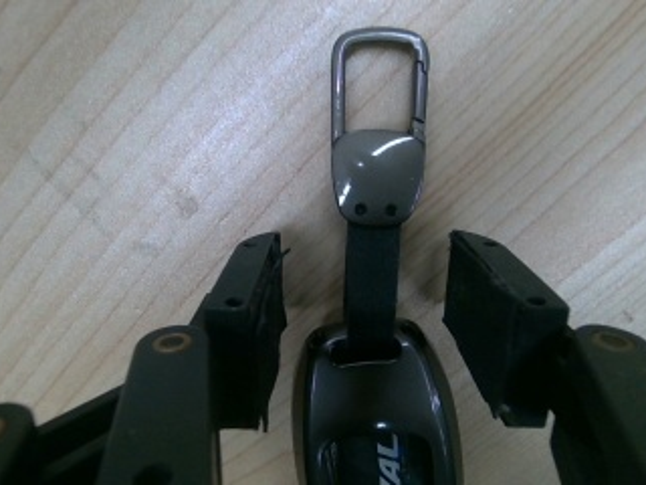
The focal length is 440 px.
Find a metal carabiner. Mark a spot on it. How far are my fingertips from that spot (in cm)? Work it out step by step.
Where the fingertips would meet: pixel (358, 271), depth ≈ 11.4 cm
Metal carabiner: pixel (378, 156), depth ≈ 8.3 cm
Forward = object depth − fingertip depth = 8.3 − 11.4 = -3.1 cm
Right of the fingertips ≈ 0.1 cm
Down from the fingertips ≈ -2.4 cm
Straight-line distance = √(forward² + right² + down²) = √((-3.1)² + 0.1² + (-2.4)²) = 3.9 cm
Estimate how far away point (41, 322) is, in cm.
11.8
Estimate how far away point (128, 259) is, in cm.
11.3
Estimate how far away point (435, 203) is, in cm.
10.7
